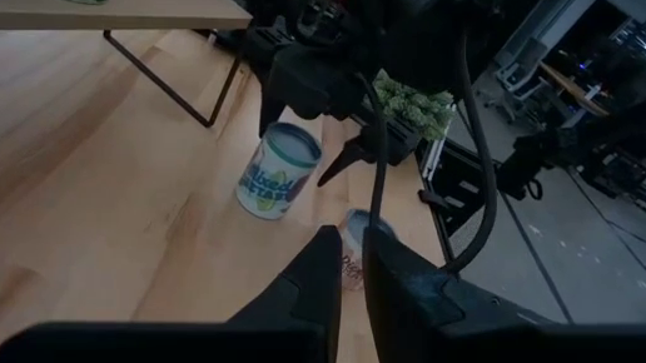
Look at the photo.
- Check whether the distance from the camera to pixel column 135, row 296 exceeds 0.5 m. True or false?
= false
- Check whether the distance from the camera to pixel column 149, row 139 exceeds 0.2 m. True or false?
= true
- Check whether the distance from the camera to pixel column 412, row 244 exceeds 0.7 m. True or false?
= false
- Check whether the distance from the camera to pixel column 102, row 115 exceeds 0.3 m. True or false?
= true
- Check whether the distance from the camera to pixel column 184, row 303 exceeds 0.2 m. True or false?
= true
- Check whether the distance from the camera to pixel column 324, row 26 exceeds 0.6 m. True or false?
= false
